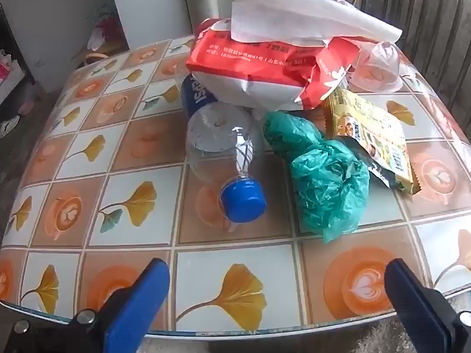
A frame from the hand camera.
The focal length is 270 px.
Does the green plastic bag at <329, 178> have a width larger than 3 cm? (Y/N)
Y.
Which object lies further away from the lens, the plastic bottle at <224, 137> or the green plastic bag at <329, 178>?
The plastic bottle.
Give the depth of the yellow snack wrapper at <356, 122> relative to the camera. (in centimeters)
21.1 cm.
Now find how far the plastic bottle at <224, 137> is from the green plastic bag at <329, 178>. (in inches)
3.6 in.
